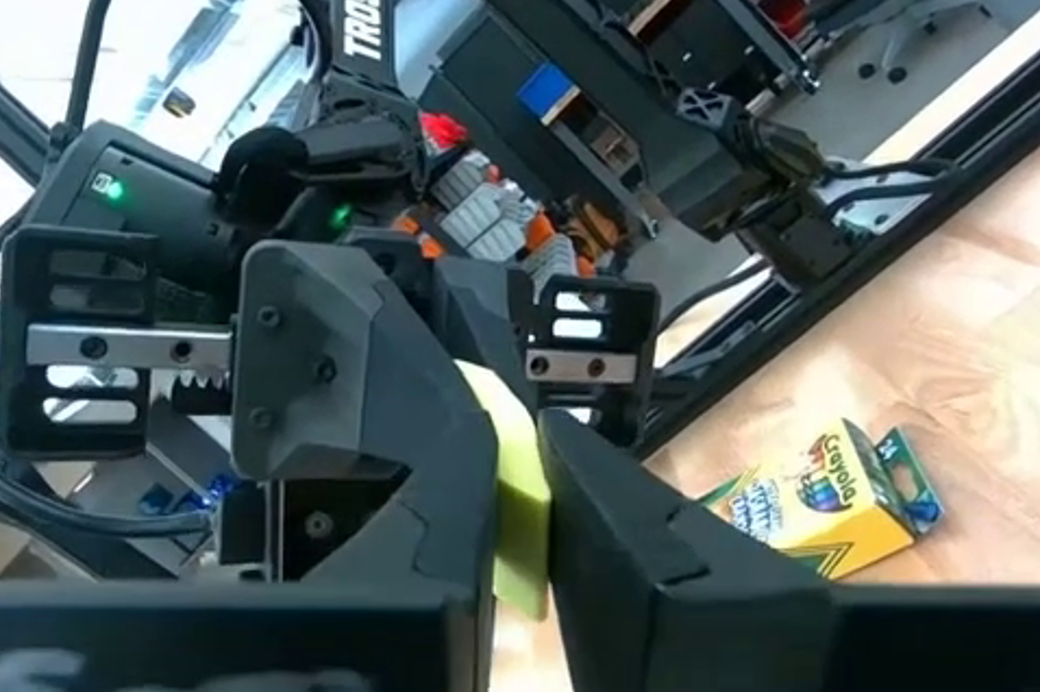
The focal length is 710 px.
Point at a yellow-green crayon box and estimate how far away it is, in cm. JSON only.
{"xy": [838, 505], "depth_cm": 31.7}
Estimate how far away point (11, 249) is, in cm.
16.2
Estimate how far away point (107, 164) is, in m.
0.243
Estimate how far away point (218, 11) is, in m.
3.842
